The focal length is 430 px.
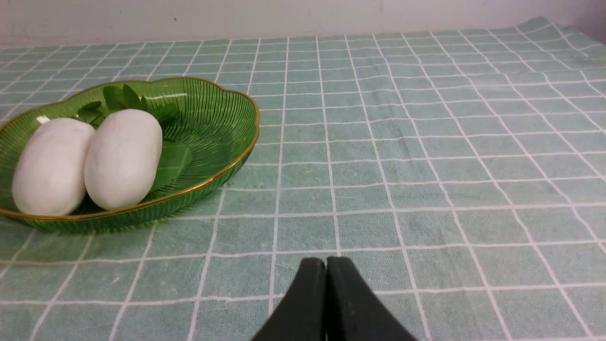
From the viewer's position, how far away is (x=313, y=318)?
0.275 ft

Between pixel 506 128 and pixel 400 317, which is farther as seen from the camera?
pixel 506 128

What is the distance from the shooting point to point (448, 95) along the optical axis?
1.782ft

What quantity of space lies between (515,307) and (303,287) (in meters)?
0.23

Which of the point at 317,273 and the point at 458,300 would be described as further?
the point at 458,300

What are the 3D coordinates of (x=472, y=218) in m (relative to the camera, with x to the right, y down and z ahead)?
(0.131, 0.033, 0.351)

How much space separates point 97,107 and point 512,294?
432 mm

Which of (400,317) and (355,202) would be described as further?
(355,202)

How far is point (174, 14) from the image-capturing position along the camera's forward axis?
0.75m

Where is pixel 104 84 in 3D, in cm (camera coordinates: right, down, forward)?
(-24.3, -11.0, 50.5)

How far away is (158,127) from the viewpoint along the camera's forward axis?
0.42 metres

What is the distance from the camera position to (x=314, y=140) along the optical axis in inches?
18.26

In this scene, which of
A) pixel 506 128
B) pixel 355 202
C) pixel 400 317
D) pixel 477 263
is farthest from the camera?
pixel 506 128

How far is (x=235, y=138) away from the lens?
1.508ft

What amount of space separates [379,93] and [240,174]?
0.24 metres

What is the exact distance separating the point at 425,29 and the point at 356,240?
0.57m

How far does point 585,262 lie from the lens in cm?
30.8

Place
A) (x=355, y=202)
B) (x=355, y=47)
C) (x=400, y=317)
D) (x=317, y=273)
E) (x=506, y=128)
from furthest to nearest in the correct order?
1. (x=355, y=47)
2. (x=506, y=128)
3. (x=355, y=202)
4. (x=400, y=317)
5. (x=317, y=273)

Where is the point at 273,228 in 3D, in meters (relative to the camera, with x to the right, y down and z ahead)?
(-0.032, 0.041, 0.349)

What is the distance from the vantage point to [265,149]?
1.491 ft

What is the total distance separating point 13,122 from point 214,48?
1.206 ft

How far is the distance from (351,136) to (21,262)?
0.32 meters

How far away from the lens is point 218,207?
0.37m
